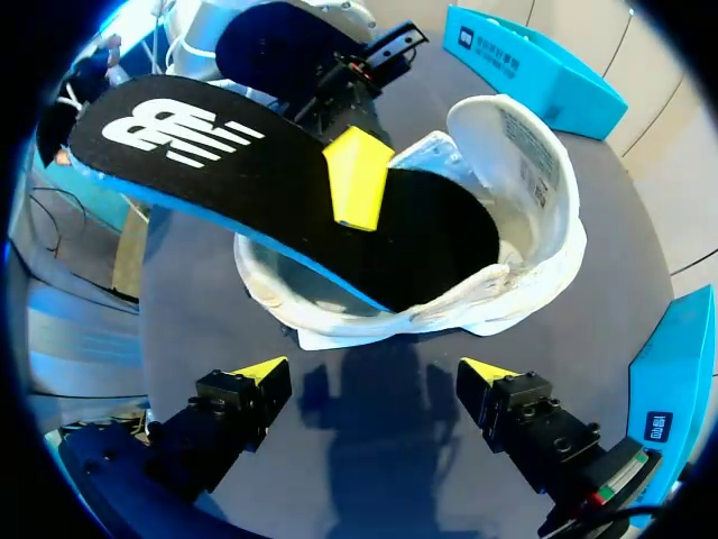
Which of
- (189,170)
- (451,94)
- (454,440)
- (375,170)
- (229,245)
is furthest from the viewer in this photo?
(451,94)

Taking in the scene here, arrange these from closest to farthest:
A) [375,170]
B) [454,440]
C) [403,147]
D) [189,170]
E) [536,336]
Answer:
[189,170]
[375,170]
[454,440]
[536,336]
[403,147]

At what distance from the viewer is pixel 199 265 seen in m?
0.216

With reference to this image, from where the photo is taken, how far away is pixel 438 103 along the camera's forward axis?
279 mm

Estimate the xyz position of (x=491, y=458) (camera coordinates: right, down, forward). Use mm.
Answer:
(112, 175, 155)

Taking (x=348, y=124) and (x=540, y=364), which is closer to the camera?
(x=348, y=124)

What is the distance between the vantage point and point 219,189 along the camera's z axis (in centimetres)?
5.4

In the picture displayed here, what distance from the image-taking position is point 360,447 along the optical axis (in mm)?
166

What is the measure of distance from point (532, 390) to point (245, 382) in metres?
0.103

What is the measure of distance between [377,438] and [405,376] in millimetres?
62

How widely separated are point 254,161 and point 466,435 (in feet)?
0.785

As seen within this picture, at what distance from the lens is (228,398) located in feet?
0.200

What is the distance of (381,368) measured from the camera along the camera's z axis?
0.186 m

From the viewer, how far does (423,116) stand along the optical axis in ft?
0.883

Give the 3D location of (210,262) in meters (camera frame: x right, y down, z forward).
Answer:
(-0.183, -0.016, 0.216)

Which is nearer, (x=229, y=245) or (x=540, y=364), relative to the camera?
(x=540, y=364)

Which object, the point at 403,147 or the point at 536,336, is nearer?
the point at 536,336

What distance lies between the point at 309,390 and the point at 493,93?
0.530 m

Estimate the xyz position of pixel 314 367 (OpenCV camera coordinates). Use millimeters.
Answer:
(-52, 78, 186)

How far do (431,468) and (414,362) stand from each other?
0.355 feet

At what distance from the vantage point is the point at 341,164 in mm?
85

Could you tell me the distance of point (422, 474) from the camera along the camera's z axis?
0.510 feet

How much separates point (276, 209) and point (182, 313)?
23.7cm
